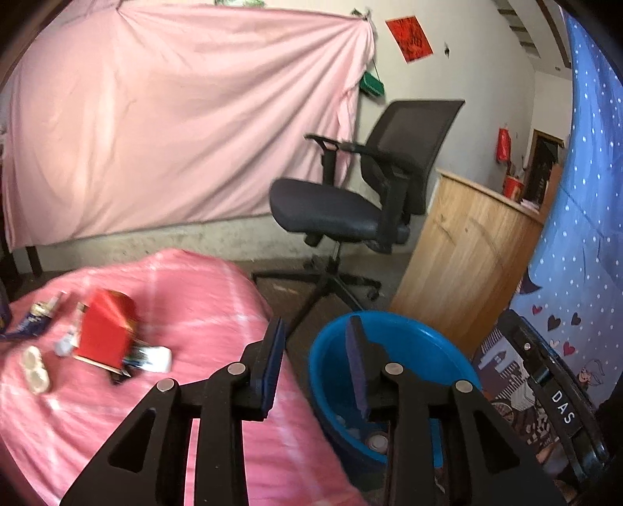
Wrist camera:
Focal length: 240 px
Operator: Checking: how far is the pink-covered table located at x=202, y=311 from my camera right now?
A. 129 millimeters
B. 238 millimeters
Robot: B
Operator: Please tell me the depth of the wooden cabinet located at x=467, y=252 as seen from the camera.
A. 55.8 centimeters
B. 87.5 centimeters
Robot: A
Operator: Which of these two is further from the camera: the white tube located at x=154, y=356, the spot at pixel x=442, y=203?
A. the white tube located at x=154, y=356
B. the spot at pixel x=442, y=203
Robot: B
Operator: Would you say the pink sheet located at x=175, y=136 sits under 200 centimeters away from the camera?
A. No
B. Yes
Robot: B
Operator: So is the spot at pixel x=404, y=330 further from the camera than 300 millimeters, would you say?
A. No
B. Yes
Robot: B
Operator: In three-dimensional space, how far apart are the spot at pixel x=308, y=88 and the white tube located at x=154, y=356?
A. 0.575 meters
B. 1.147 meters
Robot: B
